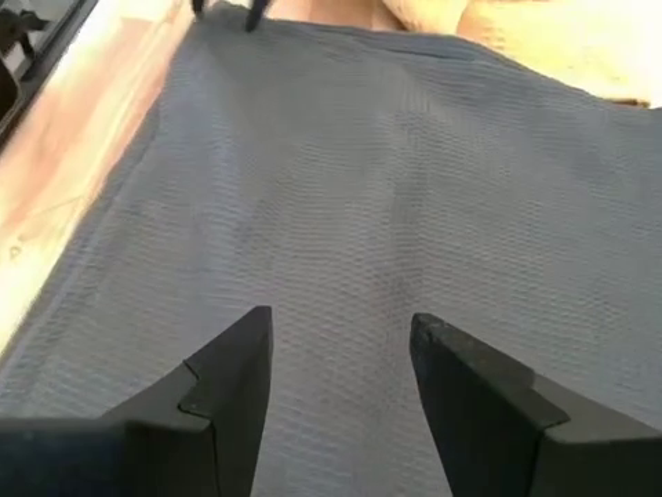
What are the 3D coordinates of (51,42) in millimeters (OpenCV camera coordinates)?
(-172, -127, 261)

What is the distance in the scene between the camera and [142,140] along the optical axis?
0.228 meters

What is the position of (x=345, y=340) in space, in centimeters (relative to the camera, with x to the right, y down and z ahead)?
(0.6, 3.8, 18.4)

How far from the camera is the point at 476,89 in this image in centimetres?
28.3

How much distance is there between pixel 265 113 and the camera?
25.1 cm

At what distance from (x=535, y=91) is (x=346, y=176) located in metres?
0.146

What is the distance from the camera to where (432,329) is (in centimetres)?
9.5

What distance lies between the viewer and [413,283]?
204mm

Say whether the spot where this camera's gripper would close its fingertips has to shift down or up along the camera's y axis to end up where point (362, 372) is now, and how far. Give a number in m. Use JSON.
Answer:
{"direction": "down", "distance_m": 0.030}

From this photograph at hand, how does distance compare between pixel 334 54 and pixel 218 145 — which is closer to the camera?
pixel 218 145

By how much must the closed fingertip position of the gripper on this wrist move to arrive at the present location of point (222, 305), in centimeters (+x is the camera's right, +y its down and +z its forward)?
(-4.9, 0.5, 7.5)

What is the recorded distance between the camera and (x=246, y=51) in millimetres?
279

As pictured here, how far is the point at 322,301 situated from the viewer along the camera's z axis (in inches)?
7.58

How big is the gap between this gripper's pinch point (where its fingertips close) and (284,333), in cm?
7.8

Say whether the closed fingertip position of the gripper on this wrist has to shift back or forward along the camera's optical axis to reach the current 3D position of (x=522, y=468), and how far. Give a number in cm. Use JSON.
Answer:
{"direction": "back", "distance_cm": 4.5}

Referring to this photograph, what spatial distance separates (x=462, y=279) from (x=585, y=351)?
0.193 feet

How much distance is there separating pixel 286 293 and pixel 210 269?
0.035m

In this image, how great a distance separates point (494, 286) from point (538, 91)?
0.152m

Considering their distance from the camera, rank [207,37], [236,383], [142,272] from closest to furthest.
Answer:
1. [236,383]
2. [142,272]
3. [207,37]

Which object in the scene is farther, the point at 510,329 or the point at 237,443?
the point at 510,329

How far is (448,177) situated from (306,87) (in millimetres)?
100

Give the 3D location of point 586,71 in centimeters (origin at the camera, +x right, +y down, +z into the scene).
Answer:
(16.9, -11.7, 30.5)

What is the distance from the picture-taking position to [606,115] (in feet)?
0.937

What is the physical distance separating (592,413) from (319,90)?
0.240m

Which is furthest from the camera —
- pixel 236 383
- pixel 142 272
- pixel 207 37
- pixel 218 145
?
pixel 207 37

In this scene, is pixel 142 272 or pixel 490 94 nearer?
pixel 142 272

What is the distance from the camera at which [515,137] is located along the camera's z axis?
0.866 ft
